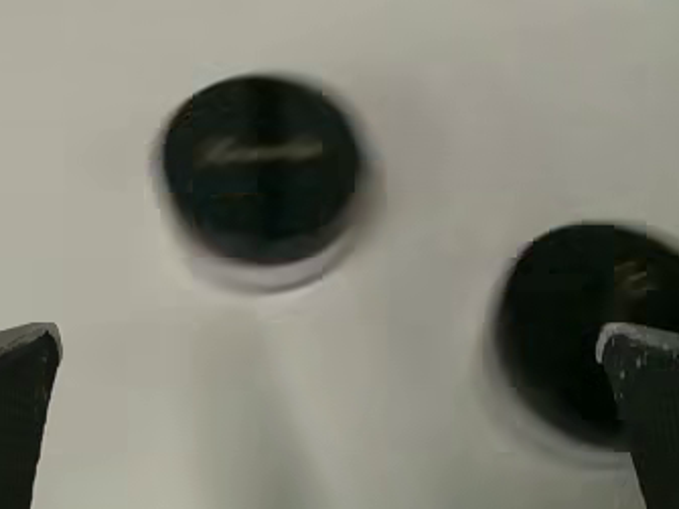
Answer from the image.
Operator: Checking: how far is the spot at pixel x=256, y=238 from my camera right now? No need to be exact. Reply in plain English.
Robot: Roughly 19 centimeters.
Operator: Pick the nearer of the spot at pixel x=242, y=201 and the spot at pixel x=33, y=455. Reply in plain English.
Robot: That would be the spot at pixel x=33, y=455.
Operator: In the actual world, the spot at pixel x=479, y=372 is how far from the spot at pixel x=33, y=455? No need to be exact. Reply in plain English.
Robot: 13 centimeters or so.
